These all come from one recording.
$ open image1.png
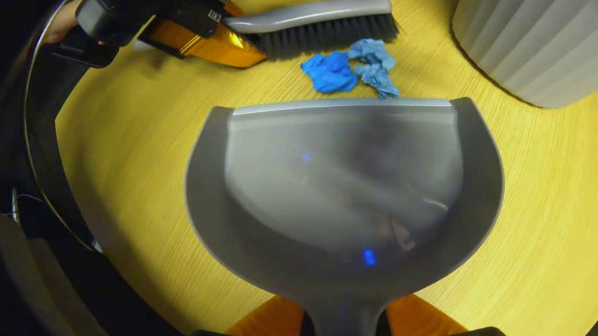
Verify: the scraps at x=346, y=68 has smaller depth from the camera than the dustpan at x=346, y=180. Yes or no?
no
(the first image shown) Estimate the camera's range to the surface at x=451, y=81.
195 mm
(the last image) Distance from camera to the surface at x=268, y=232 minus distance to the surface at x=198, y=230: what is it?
34 mm
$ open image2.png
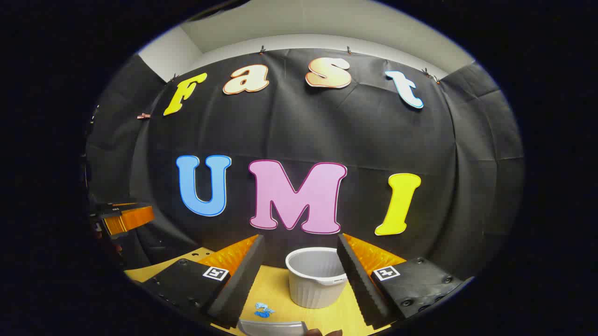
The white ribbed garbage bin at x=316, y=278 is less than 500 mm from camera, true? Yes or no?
yes
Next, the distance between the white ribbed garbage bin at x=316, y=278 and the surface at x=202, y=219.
636 mm
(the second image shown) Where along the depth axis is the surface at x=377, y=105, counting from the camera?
528 mm
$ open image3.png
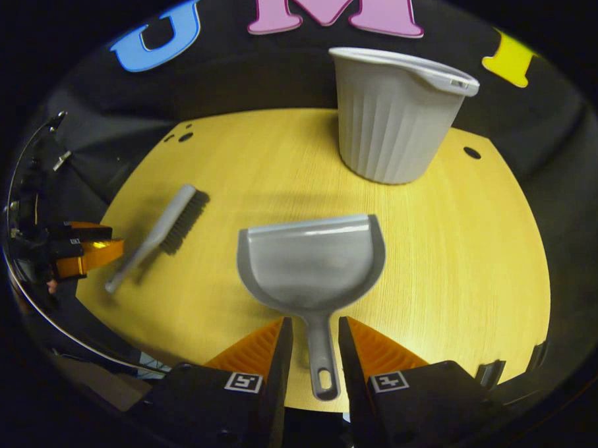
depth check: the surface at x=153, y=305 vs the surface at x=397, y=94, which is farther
the surface at x=153, y=305
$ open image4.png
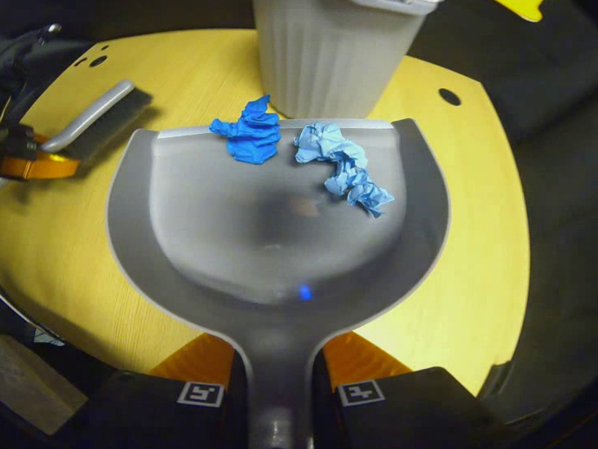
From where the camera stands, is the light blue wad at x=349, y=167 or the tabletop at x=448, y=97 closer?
the light blue wad
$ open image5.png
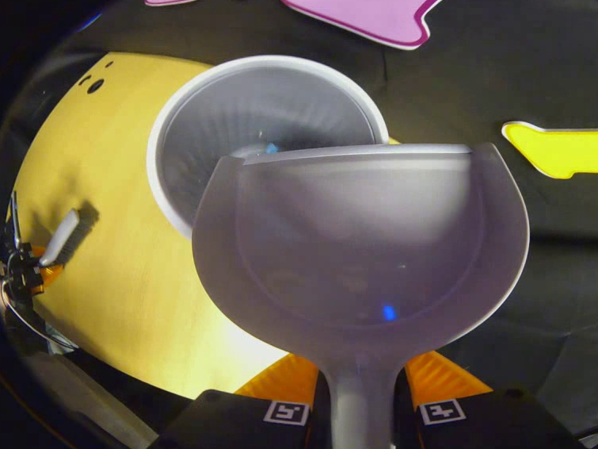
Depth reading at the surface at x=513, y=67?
123 mm
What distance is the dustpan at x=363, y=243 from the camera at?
165 mm
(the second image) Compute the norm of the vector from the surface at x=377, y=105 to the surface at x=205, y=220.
1027 mm
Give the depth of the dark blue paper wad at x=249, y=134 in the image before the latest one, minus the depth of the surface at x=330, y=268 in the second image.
-290 mm
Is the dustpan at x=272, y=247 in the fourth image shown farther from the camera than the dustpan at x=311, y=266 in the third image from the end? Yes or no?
no
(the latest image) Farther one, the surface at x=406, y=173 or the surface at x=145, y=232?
the surface at x=145, y=232
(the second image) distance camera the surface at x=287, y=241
594 mm
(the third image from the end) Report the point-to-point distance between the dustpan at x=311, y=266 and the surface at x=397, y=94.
266 mm
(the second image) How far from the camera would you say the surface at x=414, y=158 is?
504 mm
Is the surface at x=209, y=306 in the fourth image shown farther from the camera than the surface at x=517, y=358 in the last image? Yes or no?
no
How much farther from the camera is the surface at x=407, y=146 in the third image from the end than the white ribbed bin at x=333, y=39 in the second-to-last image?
68 mm
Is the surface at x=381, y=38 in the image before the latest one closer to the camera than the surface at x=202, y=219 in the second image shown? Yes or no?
yes
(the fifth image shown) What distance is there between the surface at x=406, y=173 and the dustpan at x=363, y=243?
63 mm
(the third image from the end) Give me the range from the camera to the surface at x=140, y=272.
299 mm
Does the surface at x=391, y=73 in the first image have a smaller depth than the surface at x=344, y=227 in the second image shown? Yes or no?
yes
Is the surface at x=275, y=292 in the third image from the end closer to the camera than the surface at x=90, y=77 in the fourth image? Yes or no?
yes
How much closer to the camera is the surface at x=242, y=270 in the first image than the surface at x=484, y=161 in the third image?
222 mm
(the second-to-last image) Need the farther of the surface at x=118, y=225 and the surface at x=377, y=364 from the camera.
the surface at x=118, y=225
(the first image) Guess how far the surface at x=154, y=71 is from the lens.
308 mm
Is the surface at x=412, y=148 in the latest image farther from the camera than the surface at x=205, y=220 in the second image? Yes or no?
no
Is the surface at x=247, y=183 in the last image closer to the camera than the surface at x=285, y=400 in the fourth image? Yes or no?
no
